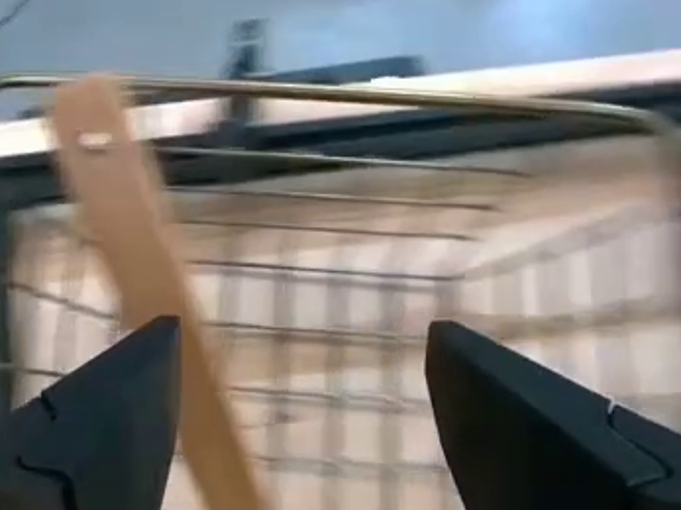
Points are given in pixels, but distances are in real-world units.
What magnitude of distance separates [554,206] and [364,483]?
6.57 inches

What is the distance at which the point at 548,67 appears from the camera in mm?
361

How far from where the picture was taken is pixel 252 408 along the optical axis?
290 mm

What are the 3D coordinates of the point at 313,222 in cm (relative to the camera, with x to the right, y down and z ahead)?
(-1.5, -1.6, 31.8)

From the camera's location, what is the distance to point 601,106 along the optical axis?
346 mm

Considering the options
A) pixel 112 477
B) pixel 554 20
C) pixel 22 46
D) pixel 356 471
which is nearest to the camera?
pixel 112 477

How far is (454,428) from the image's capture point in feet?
0.325

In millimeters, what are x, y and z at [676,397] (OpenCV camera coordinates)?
(157, 67, 326)

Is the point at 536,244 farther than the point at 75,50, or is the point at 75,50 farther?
the point at 75,50

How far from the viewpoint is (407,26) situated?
4.076ft

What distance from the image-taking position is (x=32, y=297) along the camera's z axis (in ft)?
0.948

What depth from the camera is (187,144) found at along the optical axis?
1.030 feet

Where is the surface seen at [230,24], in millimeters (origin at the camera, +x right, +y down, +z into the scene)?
(-212, -441, 1191)

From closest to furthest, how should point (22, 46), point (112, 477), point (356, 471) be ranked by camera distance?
1. point (112, 477)
2. point (356, 471)
3. point (22, 46)

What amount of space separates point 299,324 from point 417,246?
7.1 cm

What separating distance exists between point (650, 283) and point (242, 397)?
209mm

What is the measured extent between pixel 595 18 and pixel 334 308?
121.3 centimetres

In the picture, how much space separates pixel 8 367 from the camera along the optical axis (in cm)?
27.6

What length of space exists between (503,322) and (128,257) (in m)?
0.231

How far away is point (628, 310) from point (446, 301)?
0.297 feet

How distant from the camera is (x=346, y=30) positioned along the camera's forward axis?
1222mm

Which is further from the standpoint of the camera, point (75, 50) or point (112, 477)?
point (75, 50)

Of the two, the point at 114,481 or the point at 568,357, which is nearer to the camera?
the point at 114,481
